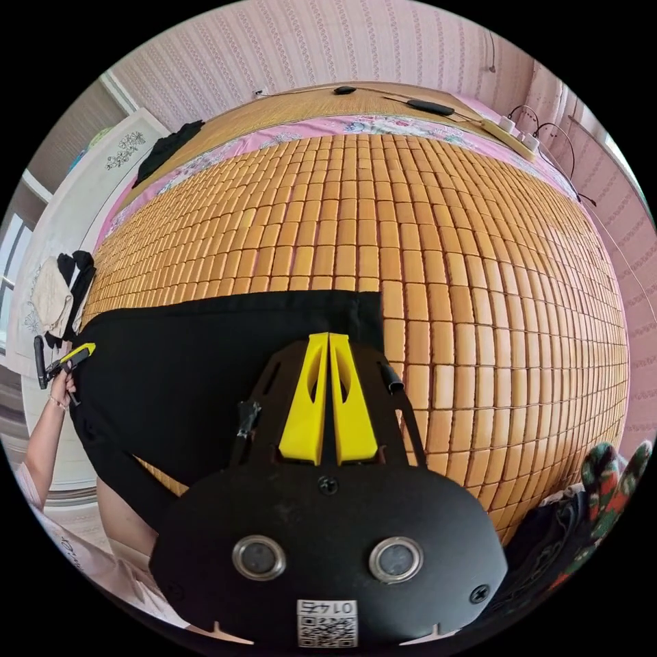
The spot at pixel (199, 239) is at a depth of 22.6 centimetres.
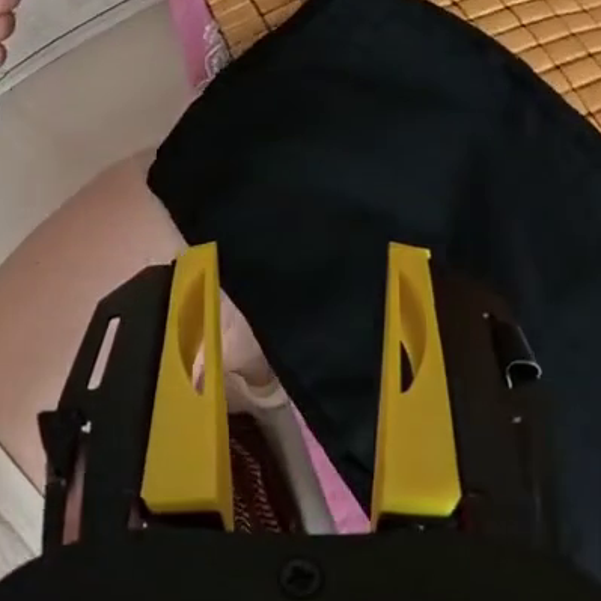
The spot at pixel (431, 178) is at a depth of 24.6 centimetres.
